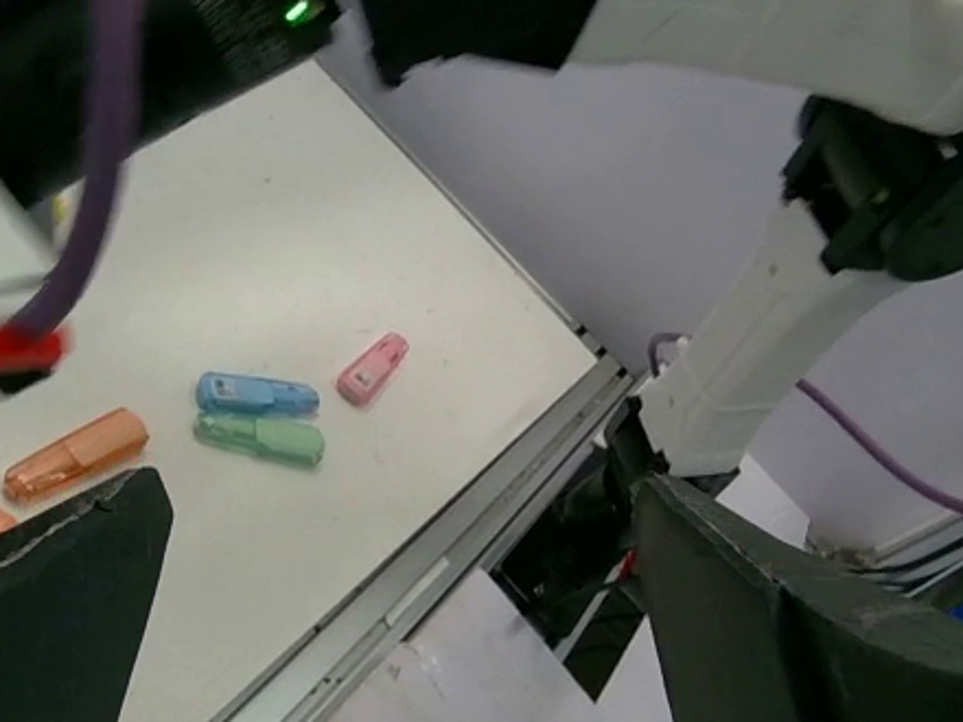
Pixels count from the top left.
How far away from the fingertips is the metal rail located at (401, 594)?
1: 31 inches
2: 16 inches
2: 16 inches

